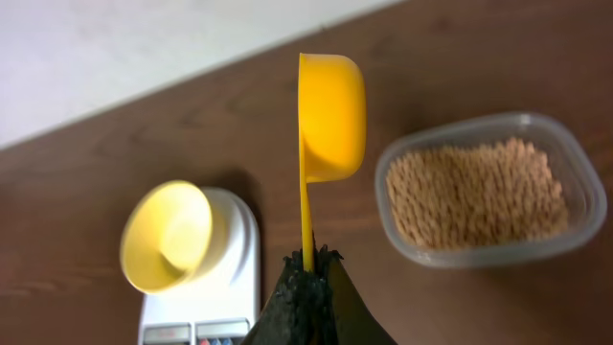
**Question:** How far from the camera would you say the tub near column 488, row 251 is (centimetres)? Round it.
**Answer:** 23 cm

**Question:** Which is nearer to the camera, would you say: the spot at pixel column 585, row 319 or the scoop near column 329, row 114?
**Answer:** The scoop near column 329, row 114

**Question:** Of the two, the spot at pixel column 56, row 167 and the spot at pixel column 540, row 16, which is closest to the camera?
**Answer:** The spot at pixel column 540, row 16

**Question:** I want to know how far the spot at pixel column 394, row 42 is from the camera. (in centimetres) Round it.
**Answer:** 45 cm

